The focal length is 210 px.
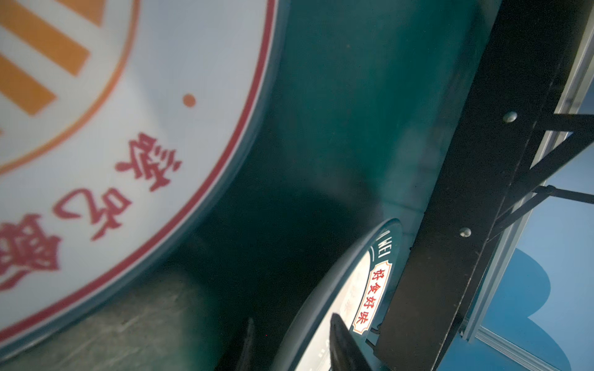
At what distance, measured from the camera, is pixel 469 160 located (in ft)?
0.604

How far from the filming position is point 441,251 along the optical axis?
0.192 metres

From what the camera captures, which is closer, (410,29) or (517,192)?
(410,29)

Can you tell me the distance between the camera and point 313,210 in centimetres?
13.5

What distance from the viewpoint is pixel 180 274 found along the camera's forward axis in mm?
89

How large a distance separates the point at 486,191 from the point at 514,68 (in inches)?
3.77

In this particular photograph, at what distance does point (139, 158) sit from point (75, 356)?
72 millimetres

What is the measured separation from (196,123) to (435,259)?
22.2 centimetres

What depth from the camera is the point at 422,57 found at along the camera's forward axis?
0.535 feet

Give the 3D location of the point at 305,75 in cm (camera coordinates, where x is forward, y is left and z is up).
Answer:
(10.1, -0.6, 5.9)

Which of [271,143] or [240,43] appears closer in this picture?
[240,43]

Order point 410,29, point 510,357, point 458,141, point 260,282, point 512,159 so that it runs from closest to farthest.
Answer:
1. point 260,282
2. point 410,29
3. point 512,159
4. point 458,141
5. point 510,357

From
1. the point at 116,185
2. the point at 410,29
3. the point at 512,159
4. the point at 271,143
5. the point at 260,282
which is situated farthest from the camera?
the point at 512,159

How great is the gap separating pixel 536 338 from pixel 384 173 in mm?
940

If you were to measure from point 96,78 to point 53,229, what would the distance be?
0.126ft

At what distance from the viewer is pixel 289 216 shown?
0.402ft

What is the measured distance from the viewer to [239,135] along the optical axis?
0.224ft

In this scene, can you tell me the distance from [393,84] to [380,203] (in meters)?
0.090

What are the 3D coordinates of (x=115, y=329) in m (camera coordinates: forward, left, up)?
(0.079, 0.068, -0.044)

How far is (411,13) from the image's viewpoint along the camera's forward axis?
0.139 metres

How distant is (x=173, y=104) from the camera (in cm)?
6.3

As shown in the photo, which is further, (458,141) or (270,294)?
(458,141)

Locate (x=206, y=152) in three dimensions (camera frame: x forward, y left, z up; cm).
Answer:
(6.6, 2.8, 1.5)
